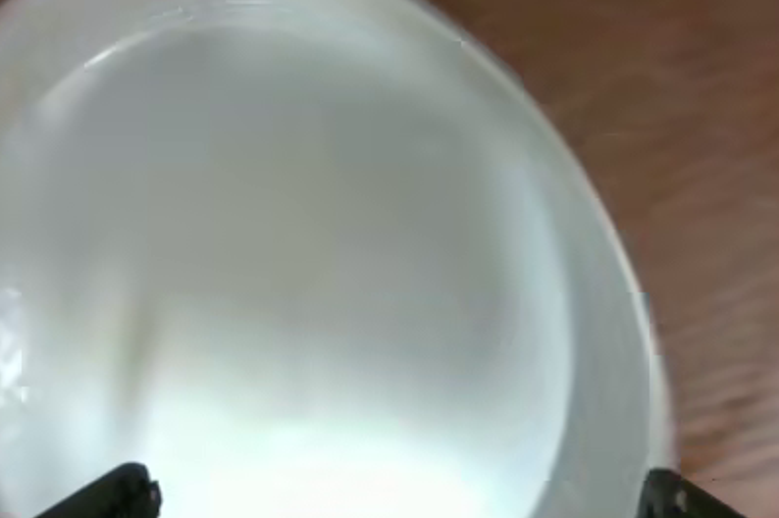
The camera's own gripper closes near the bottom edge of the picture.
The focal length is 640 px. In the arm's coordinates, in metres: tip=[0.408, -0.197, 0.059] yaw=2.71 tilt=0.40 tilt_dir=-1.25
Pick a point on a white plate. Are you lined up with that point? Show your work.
White plate: pixel (265, 281)
Where the gripper would land: (469, 370)
Error right in the picture: about -0.056 m
Error up in the picture: about 0.019 m
Picture right, in the arm's axes = (cos(yaw), sin(yaw)) = (cos(2.71), sin(2.71)) = (-0.908, 0.418)
Picture up, in the arm's axes = (-sin(yaw), cos(yaw)) = (-0.418, -0.908)
Move = error right * picture right + error up * picture up = -0.056 * (-0.908, 0.418) + 0.019 * (-0.418, -0.908) = (0.043, -0.041) m
Target = tip + move = (0.408, -0.197) + (0.043, -0.041) = (0.451, -0.238) m
Distance to move = sqrt(0.043^2 + (-0.041)^2) = 0.059 m
Lined up (within 0.02 m)? 0.059 >= 0.02, so no
